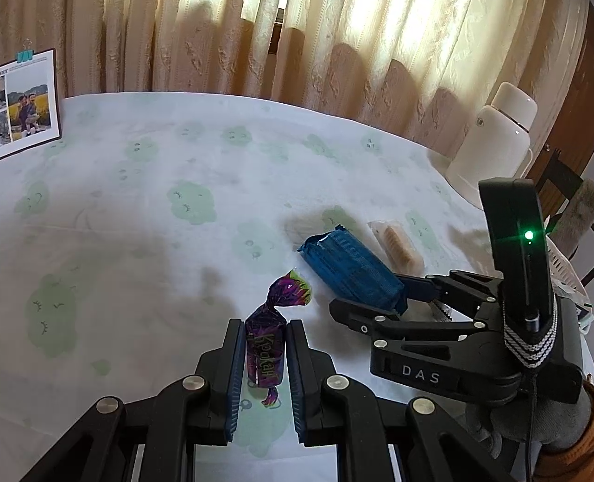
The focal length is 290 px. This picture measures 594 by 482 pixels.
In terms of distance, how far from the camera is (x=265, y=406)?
14.9 cm

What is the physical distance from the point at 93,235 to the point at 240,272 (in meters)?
0.133

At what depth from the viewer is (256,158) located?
1.131 feet

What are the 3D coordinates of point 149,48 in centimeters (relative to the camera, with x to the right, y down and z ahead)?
(-40.1, -56.5, 60.0)

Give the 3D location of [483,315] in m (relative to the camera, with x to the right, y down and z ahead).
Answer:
(0.114, 0.042, 0.141)

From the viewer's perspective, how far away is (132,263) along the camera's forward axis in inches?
7.58

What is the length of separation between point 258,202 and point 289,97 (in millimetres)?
712

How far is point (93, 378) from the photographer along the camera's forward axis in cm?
12.5

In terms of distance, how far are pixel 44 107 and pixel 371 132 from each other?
21.19 inches

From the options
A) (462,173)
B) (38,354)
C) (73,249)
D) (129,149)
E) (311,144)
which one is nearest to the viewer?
(38,354)

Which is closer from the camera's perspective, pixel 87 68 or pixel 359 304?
pixel 359 304

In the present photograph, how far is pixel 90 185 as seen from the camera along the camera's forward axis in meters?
0.238

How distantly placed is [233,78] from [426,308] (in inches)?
31.53

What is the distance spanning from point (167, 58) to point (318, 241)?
2.517 feet

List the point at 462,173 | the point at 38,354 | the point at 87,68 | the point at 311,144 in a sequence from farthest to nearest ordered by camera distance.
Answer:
the point at 87,68 → the point at 462,173 → the point at 311,144 → the point at 38,354

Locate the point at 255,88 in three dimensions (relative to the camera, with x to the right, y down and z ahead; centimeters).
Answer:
(-11.6, -46.6, 77.4)

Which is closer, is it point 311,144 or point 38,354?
point 38,354

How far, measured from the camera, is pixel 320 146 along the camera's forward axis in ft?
1.371

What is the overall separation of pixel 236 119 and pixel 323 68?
0.480m

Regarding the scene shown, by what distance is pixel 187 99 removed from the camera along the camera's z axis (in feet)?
1.243

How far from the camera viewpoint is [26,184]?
0.210m

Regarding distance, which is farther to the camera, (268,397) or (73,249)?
(73,249)

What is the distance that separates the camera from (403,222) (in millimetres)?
336
